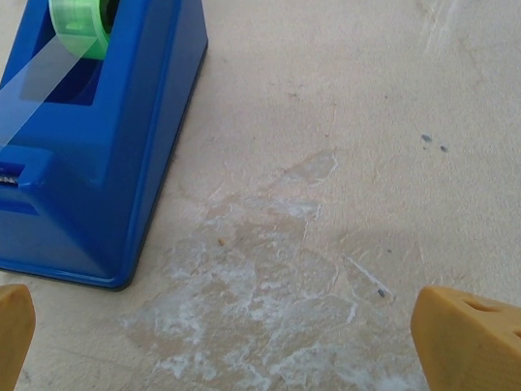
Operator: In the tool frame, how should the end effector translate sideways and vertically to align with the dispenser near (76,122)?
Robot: 2.0 inches left, 1.1 inches up
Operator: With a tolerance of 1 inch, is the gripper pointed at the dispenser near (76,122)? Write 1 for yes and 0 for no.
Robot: 0
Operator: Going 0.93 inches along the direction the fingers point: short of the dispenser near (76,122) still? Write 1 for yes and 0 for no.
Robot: 1
